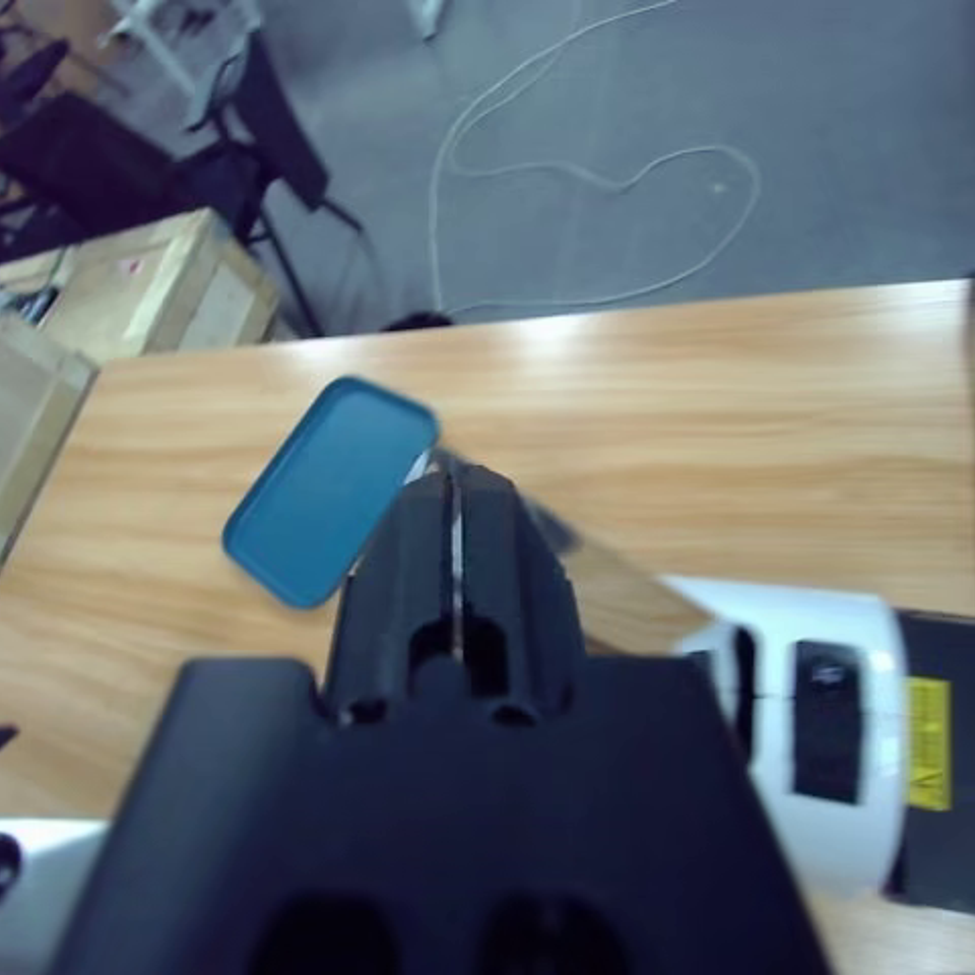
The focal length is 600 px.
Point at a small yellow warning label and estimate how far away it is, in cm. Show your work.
Position in the image: (931, 695)
Opposite edges: (928, 679), (928, 809)
Apparent size = 809 - 679 = 130 px
Physical size ~ 4.6 cm
Depth = focal length * physical size / apparent size = 600 * 4.6 / 130 = 21.2 cm
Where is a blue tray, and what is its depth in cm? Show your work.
Position in the image: (307, 516)
Opposite edges: (262, 582), (392, 393)
Apparent size = sqrt((392 - 262)**2 + (582 - 393)**2) = 229 px
Physical size ~ 23.4 cm
Depth = focal length * physical size / apparent size = 600 * 23.4 / 229 = 61.3 cm
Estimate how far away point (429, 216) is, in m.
1.991
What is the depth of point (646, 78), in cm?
184.1
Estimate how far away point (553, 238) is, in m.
1.719
